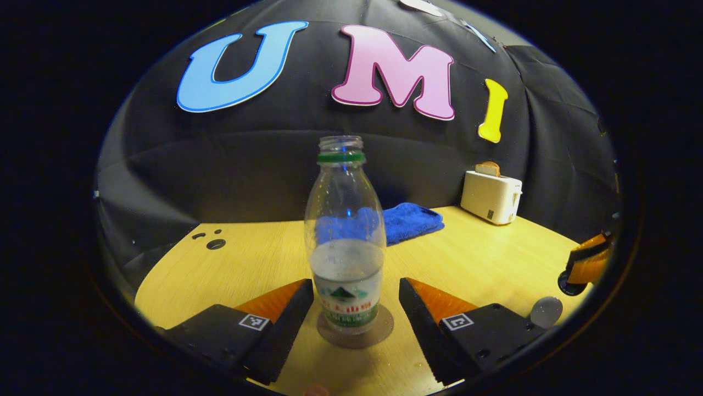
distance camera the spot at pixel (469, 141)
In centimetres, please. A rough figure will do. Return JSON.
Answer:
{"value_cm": 51}
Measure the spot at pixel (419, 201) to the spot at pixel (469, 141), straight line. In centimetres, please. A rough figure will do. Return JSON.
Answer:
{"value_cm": 33}
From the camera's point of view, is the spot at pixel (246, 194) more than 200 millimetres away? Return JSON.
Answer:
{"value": true}
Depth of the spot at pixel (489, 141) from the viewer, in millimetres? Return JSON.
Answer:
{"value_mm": 497}
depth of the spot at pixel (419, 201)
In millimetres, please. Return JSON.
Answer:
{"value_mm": 563}
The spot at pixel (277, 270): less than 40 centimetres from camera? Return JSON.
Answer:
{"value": true}
